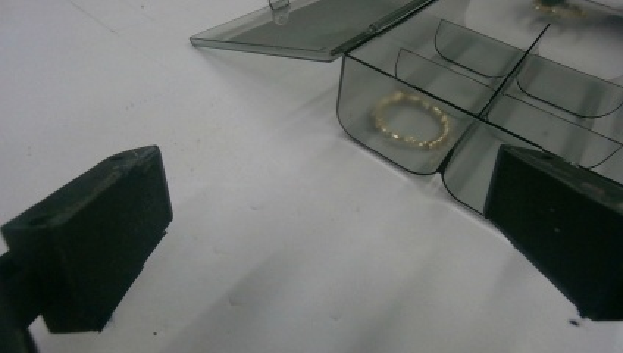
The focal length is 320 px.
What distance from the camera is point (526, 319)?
0.389 feet

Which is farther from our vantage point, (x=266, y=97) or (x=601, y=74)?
(x=601, y=74)

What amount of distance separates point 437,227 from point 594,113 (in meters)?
0.15

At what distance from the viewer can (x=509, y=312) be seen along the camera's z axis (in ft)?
0.39

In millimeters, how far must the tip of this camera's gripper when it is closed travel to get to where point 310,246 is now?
41

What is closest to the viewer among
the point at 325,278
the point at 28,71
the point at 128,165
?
the point at 128,165

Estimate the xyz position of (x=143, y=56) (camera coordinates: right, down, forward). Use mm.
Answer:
(-110, -78, 207)

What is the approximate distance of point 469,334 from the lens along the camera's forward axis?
0.11 meters

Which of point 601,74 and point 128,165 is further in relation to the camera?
point 601,74

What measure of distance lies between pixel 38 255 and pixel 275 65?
0.18 meters

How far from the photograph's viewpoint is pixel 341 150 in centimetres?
16.7

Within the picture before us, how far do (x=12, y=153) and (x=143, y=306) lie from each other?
0.344 ft

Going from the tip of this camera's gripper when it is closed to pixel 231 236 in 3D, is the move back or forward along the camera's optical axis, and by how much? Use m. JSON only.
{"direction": "forward", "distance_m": 0.023}

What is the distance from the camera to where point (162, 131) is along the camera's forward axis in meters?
0.17

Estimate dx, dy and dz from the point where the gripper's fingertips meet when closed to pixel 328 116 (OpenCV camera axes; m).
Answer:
(0.005, -0.030, 0.076)

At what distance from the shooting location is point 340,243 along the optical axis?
133 millimetres

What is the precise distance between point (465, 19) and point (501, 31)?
3.3 centimetres

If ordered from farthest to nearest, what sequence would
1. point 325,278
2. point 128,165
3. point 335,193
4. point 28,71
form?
point 28,71
point 335,193
point 325,278
point 128,165

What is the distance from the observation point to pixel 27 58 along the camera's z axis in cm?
19.5

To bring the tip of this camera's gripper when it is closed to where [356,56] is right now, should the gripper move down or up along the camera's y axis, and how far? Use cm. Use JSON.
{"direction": "up", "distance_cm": 5.3}

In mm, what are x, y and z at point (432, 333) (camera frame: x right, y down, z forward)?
(43, 56, 113)

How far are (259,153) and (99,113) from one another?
0.09 metres

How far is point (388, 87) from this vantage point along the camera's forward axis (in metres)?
0.15

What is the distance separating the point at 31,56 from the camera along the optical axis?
0.645 ft

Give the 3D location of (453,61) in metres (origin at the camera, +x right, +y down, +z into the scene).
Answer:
(0.105, -0.086, 0.235)

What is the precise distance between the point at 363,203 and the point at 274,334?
6.7cm

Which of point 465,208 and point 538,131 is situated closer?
point 465,208
